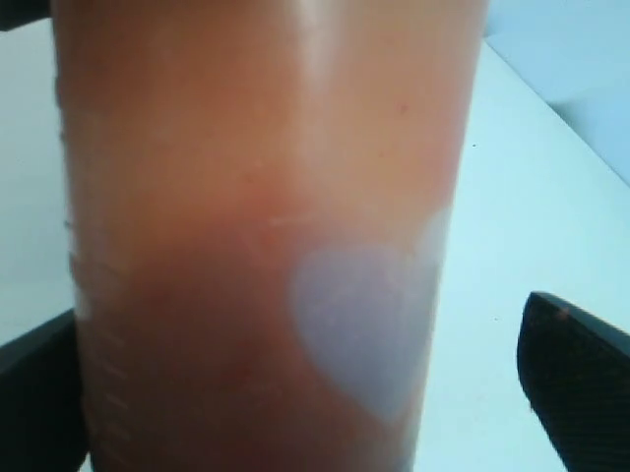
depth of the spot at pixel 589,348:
0.089 m.
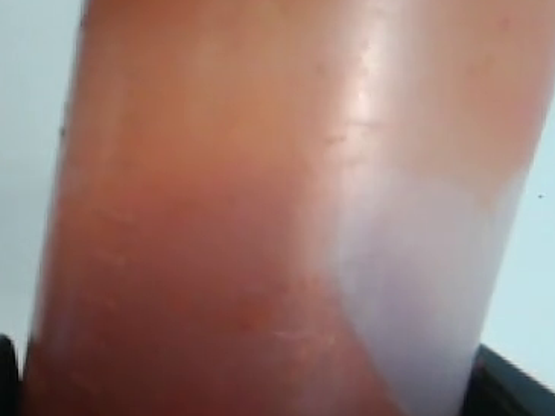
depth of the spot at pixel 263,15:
0.081 m.
